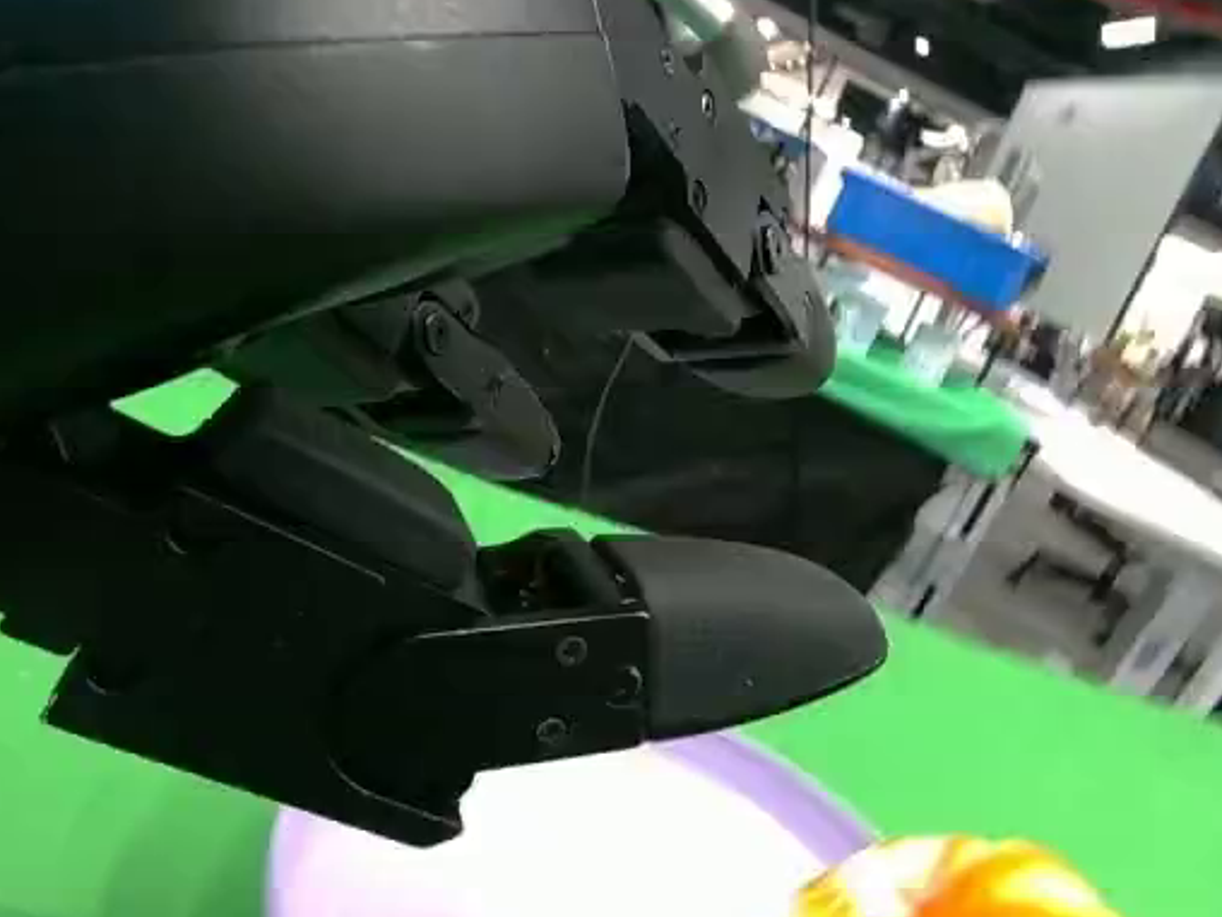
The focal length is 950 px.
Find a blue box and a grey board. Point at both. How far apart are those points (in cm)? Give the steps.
Blue box: at (936, 237), depth ≈ 105.4 cm
Grey board: at (1129, 186), depth ≈ 127.7 cm
Gap across the image ≈ 35.5 cm
Depth gap = 127.7 − 105.4 = 22.3 cm
Total distance = √(gap across the image² + depth gap²) = √(35.5² + 22.3²) = 41.9 cm
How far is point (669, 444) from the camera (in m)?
0.98
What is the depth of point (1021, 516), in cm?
434.8
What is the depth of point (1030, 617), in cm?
307.8
